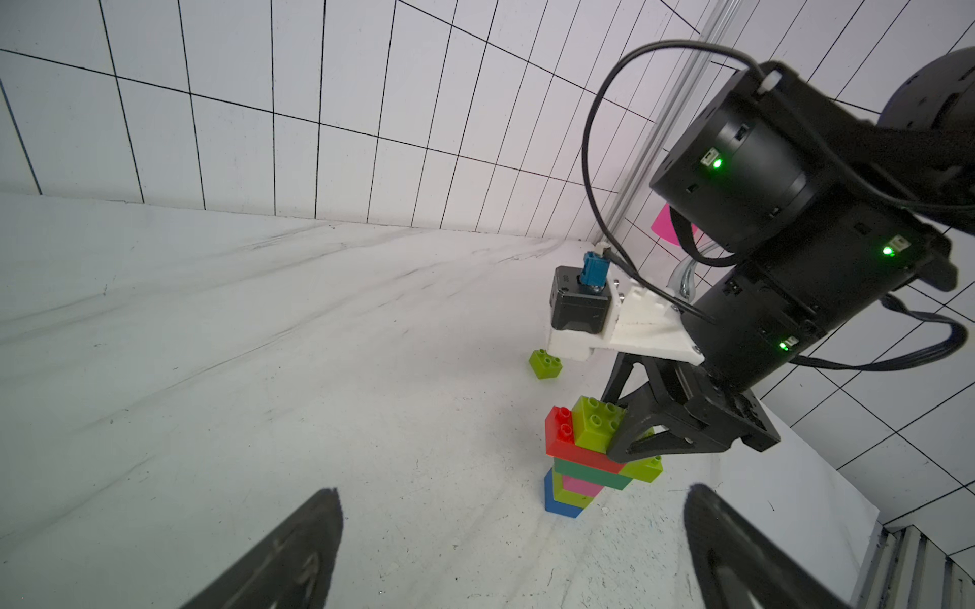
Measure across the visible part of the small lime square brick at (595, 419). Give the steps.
Physical span: about 3.5 cm
Edge pixels: (586, 448), (601, 402)
Span in pixels = sqrt((601 - 586)^2 + (448 - 402)^2) = 48 px
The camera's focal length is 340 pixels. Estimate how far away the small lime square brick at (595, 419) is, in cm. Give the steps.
Depth = focal length * physical span / span in pixels = 340 * 3.5 / 48 = 24.8 cm
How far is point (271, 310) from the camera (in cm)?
35.3
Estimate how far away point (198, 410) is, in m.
0.262
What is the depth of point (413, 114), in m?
0.515
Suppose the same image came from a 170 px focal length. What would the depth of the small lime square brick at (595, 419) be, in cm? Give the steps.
Depth = focal length * physical span / span in pixels = 170 * 3.5 / 48 = 12.4 cm
